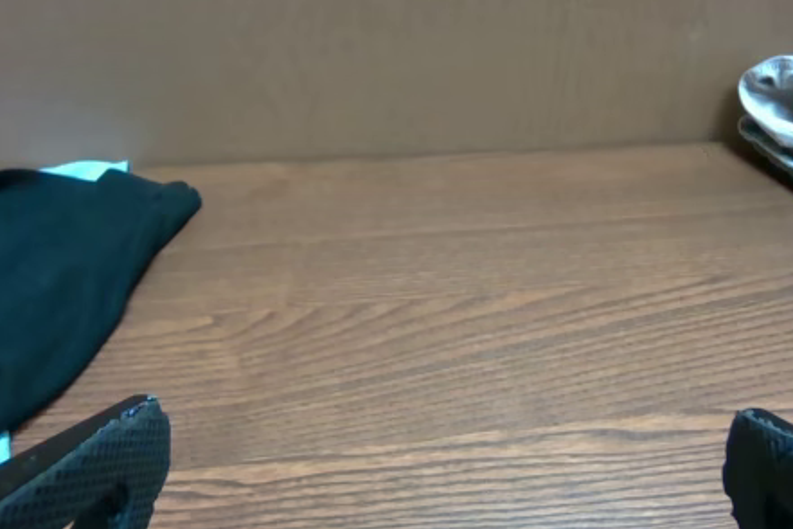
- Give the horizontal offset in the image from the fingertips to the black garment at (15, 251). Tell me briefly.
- Around 0.314 m left.
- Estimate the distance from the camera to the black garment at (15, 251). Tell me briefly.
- Estimated at 0.416 m.
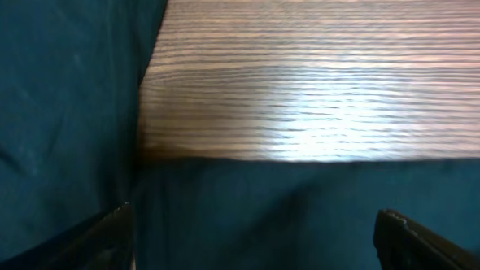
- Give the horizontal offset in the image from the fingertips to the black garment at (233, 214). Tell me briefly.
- Around 0.013 m left.
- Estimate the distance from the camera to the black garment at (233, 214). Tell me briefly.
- Estimated at 0.156 m.
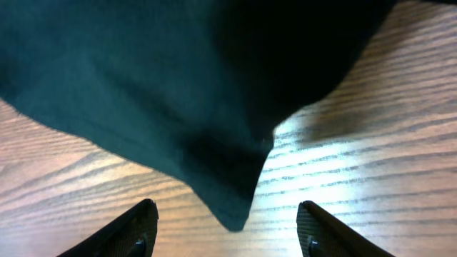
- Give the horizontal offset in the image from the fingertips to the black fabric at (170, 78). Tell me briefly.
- Around 0.029 m left.
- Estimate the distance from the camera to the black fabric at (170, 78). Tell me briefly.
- Estimated at 0.119 m.
